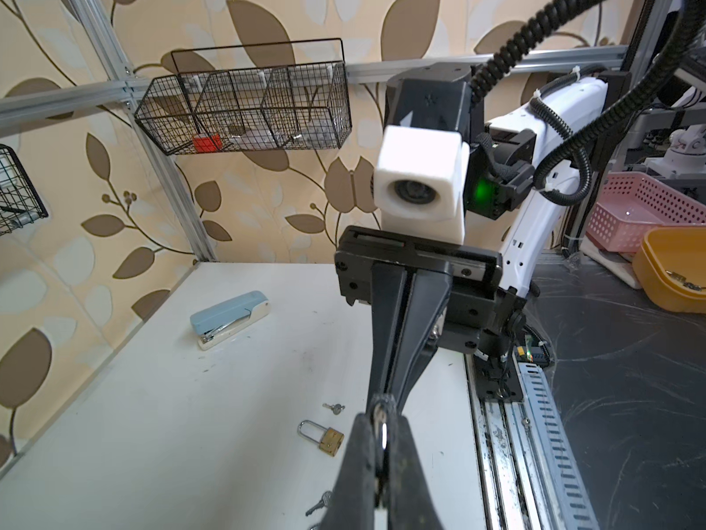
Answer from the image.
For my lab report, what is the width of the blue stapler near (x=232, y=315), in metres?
0.066m.
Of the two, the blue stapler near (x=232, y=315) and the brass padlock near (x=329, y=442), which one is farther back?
The blue stapler.
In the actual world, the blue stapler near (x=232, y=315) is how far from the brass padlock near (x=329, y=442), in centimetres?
32.4cm.
